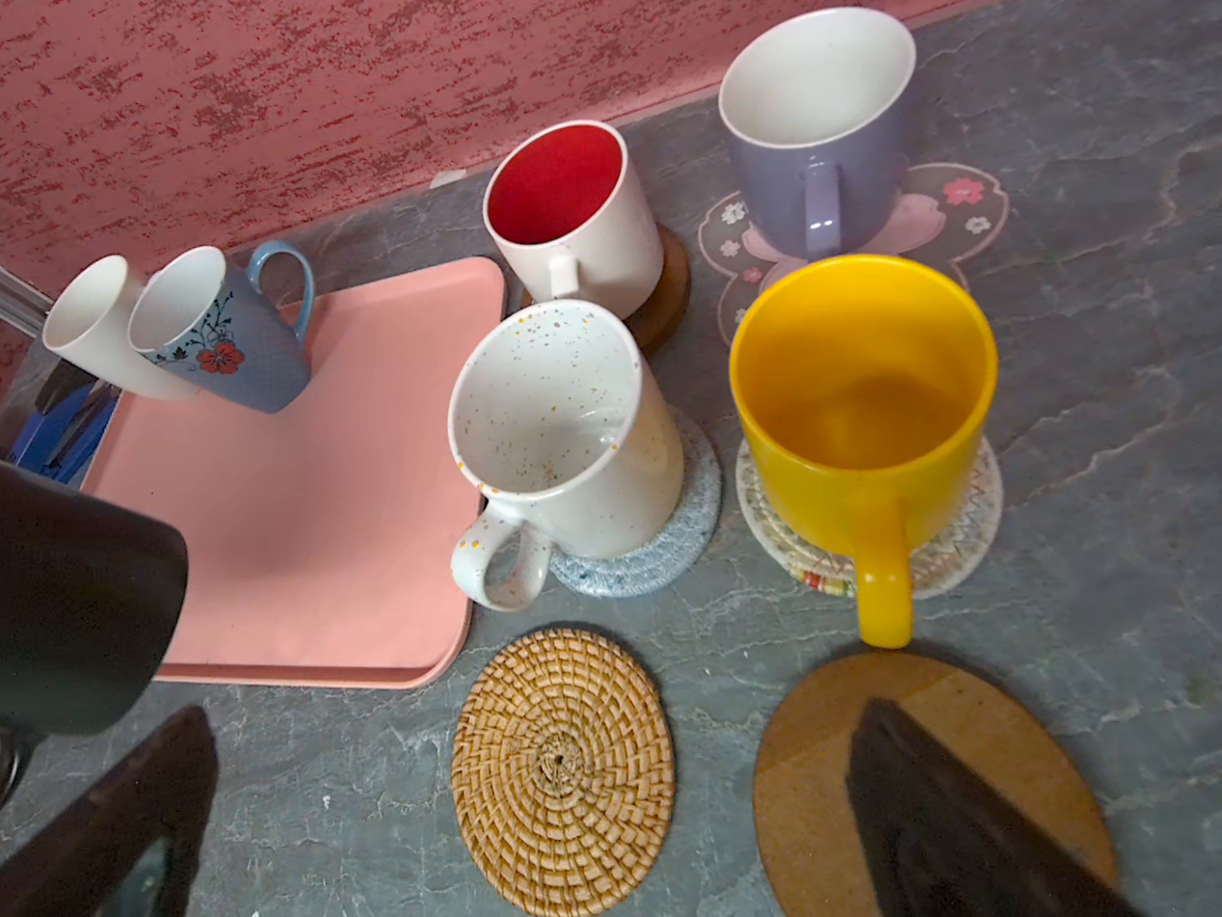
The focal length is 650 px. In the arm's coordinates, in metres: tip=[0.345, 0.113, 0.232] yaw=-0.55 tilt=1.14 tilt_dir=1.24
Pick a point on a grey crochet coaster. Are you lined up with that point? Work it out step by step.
Grey crochet coaster: at (660, 562)
Where the gripper would land if lowered vertically: (756, 824)
Gap right in the image ~ -0.024 m
Gap up in the image ~ 0.101 m
Image right, in the arm's axes = (cos(yaw), sin(yaw)) = (cos(-0.55), sin(-0.55)) = (0.853, -0.523)
Image up, in the arm's axes = (-sin(yaw), cos(yaw)) = (0.523, 0.853)
Move = gap right * image right + gap up * image up = -0.024 * (0.853, -0.523) + 0.101 * (0.523, 0.853) = (0.032, 0.099) m
Target = tip + move = (0.345, 0.113) + (0.032, 0.099) = (0.377, 0.212) m
Length of the move = sqrt(0.032**2 + 0.099**2) = 0.104 m
Lined up (within 0.02 m)? 0.104 >= 0.02, so no
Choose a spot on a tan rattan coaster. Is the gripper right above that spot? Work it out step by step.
Tan rattan coaster: at (564, 763)
Where the gripper would land if lowered vertically: (756, 824)
Gap right in the image ~ -0.080 m
Gap up in the image ~ 0.025 m
Image right, in the arm's axes = (cos(yaw), sin(yaw)) = (cos(-0.55), sin(-0.55)) = (0.853, -0.523)
Image up, in the arm's axes = (-sin(yaw), cos(yaw)) = (0.523, 0.853)
Move = gap right * image right + gap up * image up = -0.080 * (0.853, -0.523) + 0.025 * (0.523, 0.853) = (-0.055, 0.063) m
Target = tip + move = (0.345, 0.113) + (-0.055, 0.063) = (0.290, 0.176) m
Length of the move = sqrt((-0.055)**2 + 0.063**2) = 0.084 m
Lined up (within 0.02 m)? 0.084 >= 0.02, so no
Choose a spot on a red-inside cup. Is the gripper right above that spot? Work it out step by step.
Red-inside cup: at (557, 180)
Where the gripper would land if lowered vertically: (756, 824)
Gap right in the image ~ -0.041 m
Gap up in the image ~ 0.298 m
Image right, in the arm's axes = (cos(yaw), sin(yaw)) = (cos(-0.55), sin(-0.55)) = (0.853, -0.523)
Image up, in the arm's axes = (-sin(yaw), cos(yaw)) = (0.523, 0.853)
Move = gap right * image right + gap up * image up = -0.041 * (0.853, -0.523) + 0.298 * (0.523, 0.853) = (0.121, 0.276) m
Target = tip + move = (0.345, 0.113) + (0.121, 0.276) = (0.466, 0.389) m
Length of the move = sqrt(0.121**2 + 0.276**2) = 0.301 m
Lined up (within 0.02 m)? 0.301 >= 0.02, so no
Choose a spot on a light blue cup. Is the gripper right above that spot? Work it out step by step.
Light blue cup: at (210, 333)
Where the gripper would land if lowered vertically: (756, 824)
Gap right in the image ~ -0.269 m
Gap up in the image ~ 0.250 m
Image right, in the arm's axes = (cos(yaw), sin(yaw)) = (cos(-0.55), sin(-0.55)) = (0.853, -0.523)
Image up, in the arm's axes = (-sin(yaw), cos(yaw)) = (0.523, 0.853)
Move = gap right * image right + gap up * image up = -0.269 * (0.853, -0.523) + 0.250 * (0.523, 0.853) = (-0.099, 0.354) m
Target = tip + move = (0.345, 0.113) + (-0.099, 0.354) = (0.246, 0.467) m
Length of the move = sqrt((-0.099)**2 + 0.354**2) = 0.368 m
Lined up (within 0.02 m)? 0.368 >= 0.02, so no
